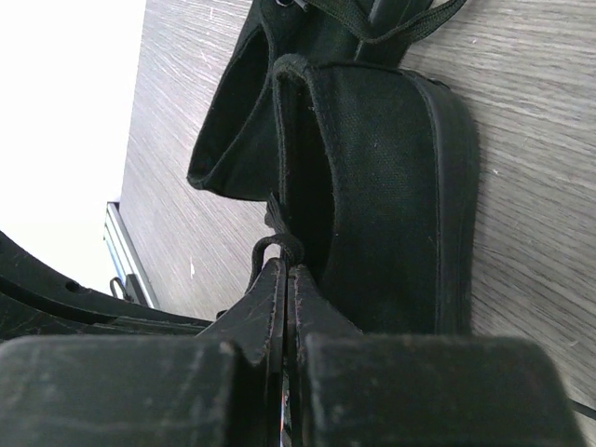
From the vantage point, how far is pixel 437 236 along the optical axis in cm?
14.7

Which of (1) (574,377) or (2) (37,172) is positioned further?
(2) (37,172)

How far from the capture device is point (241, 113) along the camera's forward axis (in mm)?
212

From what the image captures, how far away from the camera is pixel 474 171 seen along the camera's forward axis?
0.158m

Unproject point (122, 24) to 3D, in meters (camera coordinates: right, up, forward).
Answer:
(-0.262, 0.297, 0.596)

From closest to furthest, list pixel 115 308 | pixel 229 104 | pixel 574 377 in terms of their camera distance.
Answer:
pixel 574 377 < pixel 115 308 < pixel 229 104

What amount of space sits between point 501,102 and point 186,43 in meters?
0.360

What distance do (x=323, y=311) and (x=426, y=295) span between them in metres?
0.068

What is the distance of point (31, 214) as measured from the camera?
67.2 cm

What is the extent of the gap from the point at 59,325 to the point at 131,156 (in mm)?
518

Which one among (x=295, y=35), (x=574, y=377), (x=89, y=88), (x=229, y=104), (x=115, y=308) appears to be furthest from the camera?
(x=89, y=88)

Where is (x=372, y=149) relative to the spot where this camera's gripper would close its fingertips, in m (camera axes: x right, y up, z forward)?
(0.030, 0.043, -0.007)

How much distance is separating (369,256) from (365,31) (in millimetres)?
96

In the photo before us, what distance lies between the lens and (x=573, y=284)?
135 millimetres

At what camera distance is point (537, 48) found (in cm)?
14.4

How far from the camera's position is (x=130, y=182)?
0.607m

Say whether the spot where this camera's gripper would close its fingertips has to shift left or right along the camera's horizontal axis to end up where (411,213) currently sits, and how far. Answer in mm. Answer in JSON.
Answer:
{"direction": "right", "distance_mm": 45}

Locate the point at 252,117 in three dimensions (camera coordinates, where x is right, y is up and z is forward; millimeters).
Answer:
(-22, 52, 197)

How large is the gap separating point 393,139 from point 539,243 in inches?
2.54

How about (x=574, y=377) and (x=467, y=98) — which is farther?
(x=467, y=98)

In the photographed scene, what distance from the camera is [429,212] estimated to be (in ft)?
0.478

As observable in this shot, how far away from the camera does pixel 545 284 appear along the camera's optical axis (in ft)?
0.467

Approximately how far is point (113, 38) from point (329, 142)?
1.962 feet

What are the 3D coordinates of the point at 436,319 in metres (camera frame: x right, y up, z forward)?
(0.051, -0.036, 0.150)

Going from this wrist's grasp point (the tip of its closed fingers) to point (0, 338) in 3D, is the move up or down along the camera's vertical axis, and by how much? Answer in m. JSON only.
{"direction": "down", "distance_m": 0.018}

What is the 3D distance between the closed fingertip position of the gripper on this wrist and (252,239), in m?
0.163
